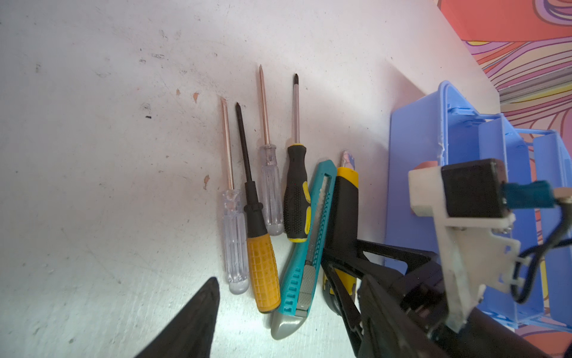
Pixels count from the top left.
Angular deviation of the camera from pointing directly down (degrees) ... 31°
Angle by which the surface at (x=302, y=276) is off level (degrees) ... 10°
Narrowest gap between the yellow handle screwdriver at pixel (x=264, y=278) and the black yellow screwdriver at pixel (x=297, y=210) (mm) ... 19 mm
